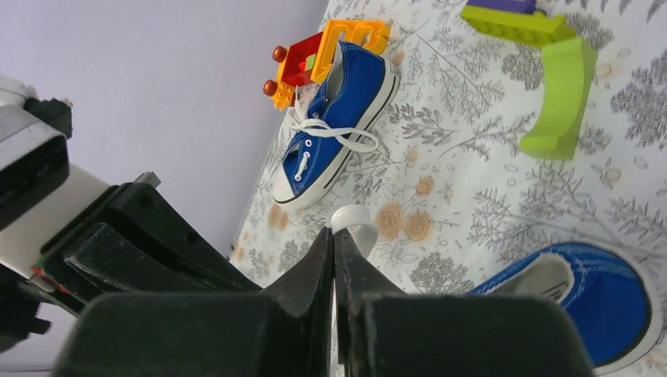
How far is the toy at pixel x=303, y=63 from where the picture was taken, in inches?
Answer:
22.2 in
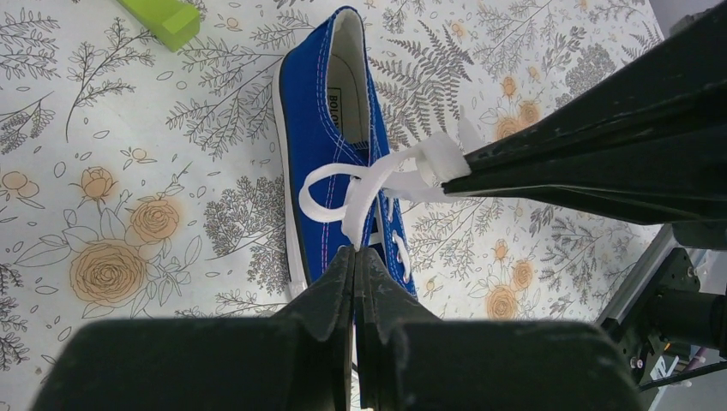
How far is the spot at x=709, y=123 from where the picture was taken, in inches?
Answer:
3.2 in
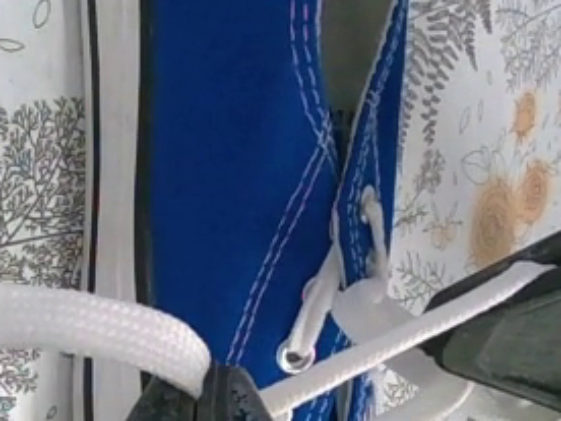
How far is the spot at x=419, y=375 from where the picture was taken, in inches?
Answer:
7.7 in
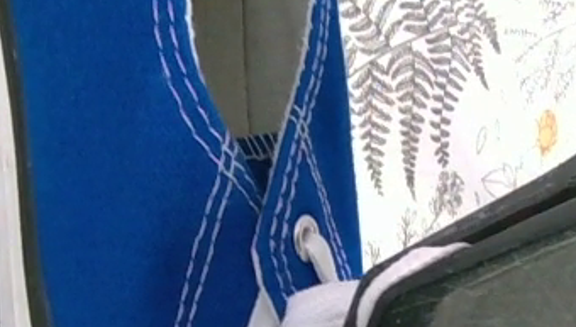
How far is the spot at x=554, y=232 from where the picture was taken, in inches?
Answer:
4.0 in
